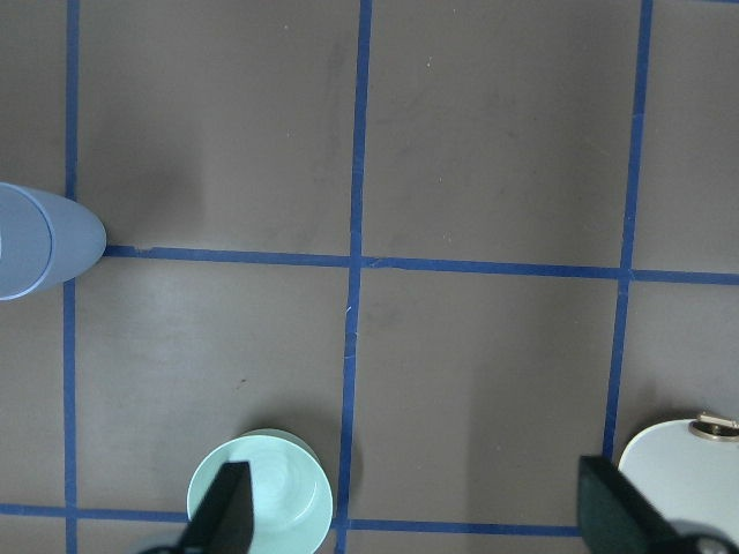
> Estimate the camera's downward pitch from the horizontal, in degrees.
Approximately 85°.
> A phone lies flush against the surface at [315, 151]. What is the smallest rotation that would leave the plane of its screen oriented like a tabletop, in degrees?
Approximately 0°.
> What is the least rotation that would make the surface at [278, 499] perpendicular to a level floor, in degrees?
Approximately 86°.
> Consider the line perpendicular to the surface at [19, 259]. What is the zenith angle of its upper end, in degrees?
Approximately 85°.
